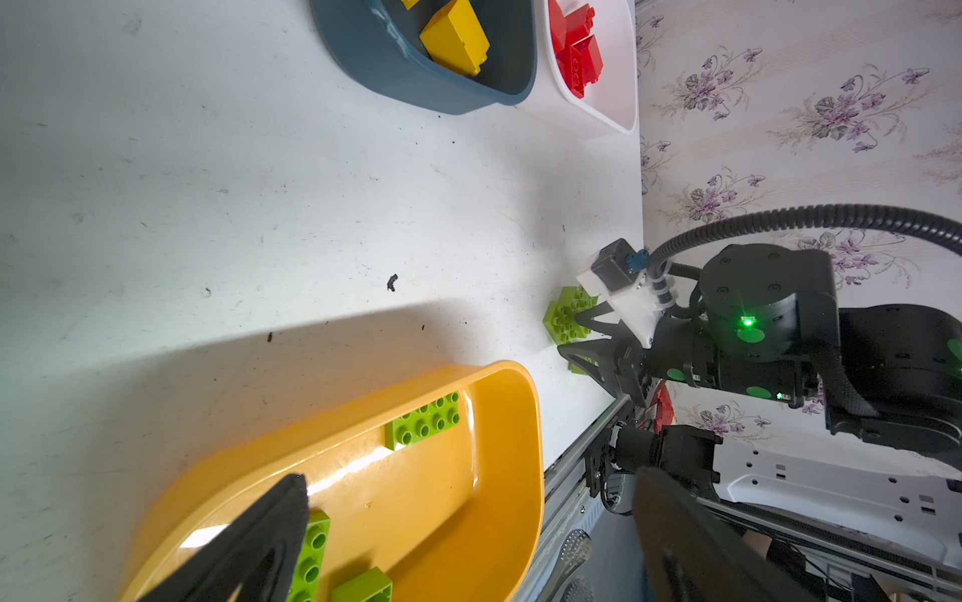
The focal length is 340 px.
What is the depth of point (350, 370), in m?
0.221
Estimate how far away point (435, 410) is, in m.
0.259
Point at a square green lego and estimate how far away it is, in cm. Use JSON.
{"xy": [436, 417], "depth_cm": 25.7}
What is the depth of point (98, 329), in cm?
13.9
